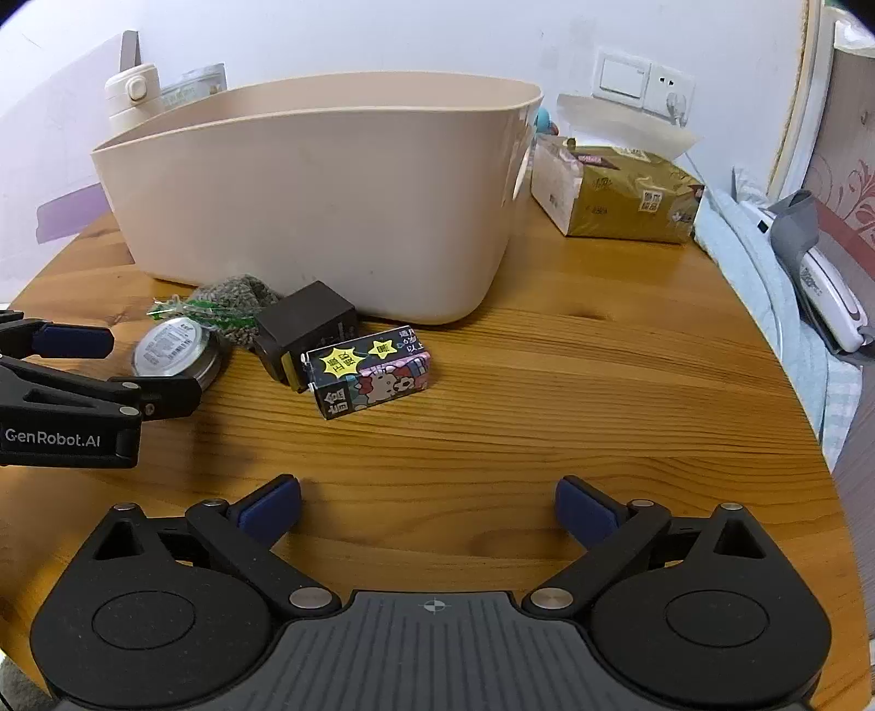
(1) I need the length of the small dark star-printed carton. (in cm) Answer in a sentence.
Solution: I'd say 5.1 cm.
(2) How far does the small dark star-printed carton lie from the point of view of this shot, in cm? Tell me briefly.
Solution: 16.6 cm from the camera.
(3) Find the true width of the small dark star-printed carton. (in cm) Tell me briefly.
Solution: 3.0 cm or so.
(4) For this image, determine the depth of the small dark box at <314, 317>. (in cm) Tell me briefly.
Solution: Approximately 17.6 cm.
